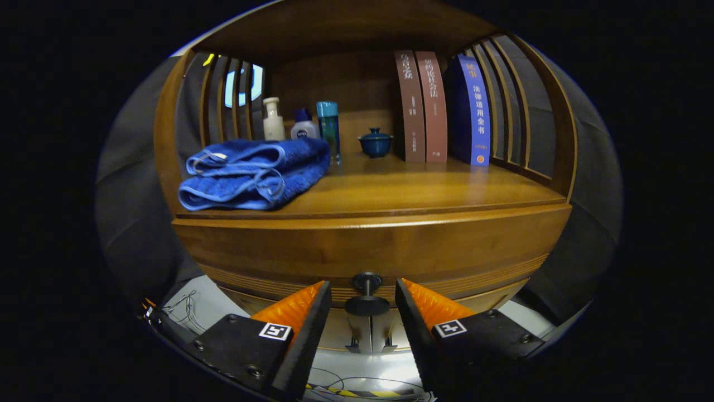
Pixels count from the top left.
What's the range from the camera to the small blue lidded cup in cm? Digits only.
33
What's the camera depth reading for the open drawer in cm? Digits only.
not in frame
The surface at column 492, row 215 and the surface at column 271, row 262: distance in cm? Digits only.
19
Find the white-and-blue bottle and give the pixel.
column 304, row 127
